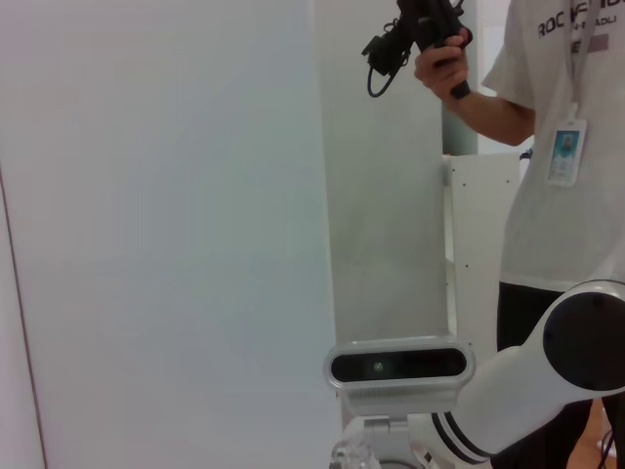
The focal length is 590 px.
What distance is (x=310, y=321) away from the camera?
764 mm

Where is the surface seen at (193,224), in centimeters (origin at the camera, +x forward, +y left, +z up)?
(74.0, 13.9, 1.5)

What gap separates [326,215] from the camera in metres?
0.748

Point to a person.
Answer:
(557, 147)

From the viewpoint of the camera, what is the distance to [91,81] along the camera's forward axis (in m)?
0.707

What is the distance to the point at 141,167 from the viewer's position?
2.384ft

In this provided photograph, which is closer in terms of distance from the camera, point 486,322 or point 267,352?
point 267,352

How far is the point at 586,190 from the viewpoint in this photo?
93.4 cm

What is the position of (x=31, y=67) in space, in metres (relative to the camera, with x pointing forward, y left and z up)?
(0.702, 0.320, 0.197)

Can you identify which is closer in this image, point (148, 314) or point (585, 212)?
point (148, 314)

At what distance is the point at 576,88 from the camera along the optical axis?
953 millimetres

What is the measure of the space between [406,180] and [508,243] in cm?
79.7

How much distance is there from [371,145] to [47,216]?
1245 millimetres

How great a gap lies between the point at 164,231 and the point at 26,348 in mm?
232

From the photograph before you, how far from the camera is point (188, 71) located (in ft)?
2.319

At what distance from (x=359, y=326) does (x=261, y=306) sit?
1.194 m

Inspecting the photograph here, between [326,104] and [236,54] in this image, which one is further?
[326,104]

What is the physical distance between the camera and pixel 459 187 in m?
1.849
